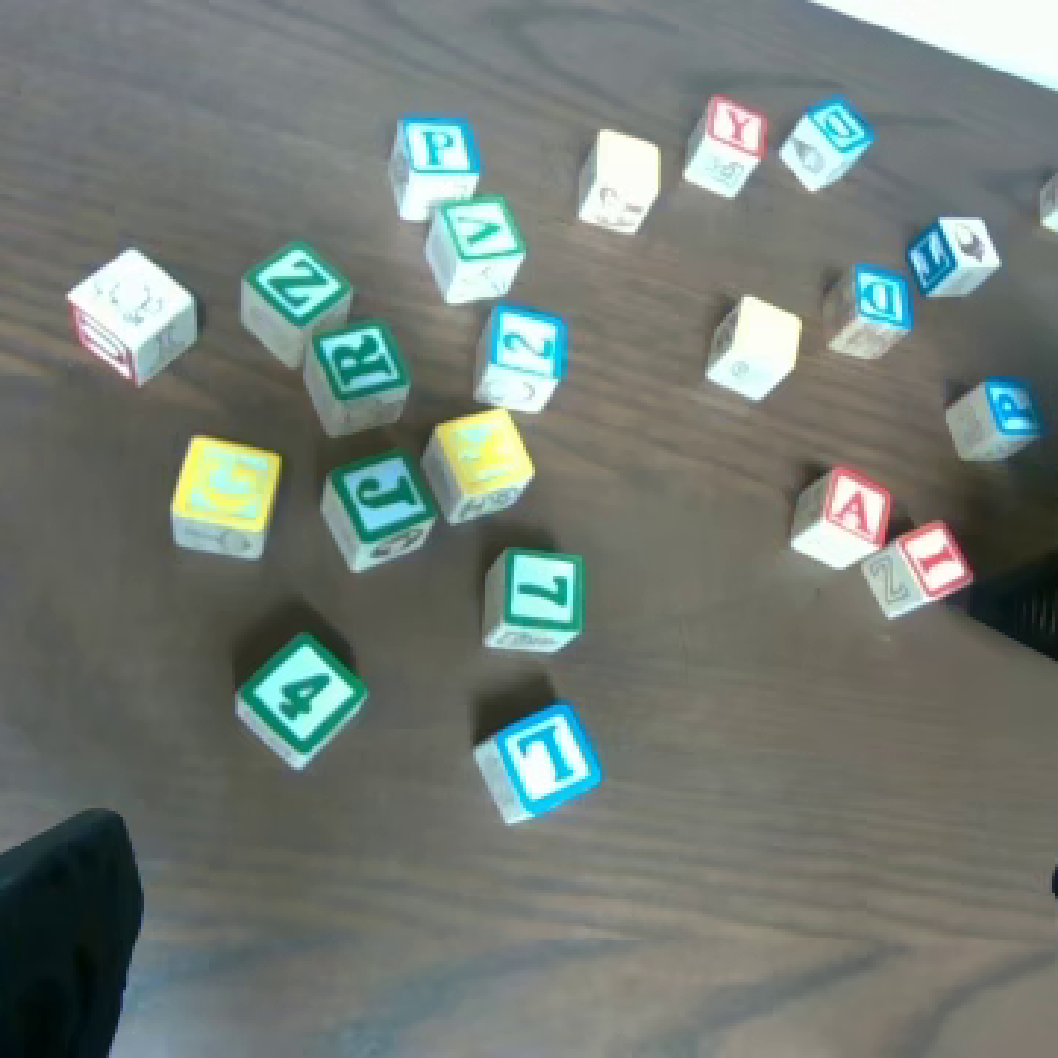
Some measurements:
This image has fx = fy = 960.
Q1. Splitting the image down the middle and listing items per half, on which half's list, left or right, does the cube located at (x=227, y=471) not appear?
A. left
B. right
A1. B

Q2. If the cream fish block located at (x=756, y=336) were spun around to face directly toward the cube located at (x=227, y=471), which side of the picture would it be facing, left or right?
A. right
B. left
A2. B

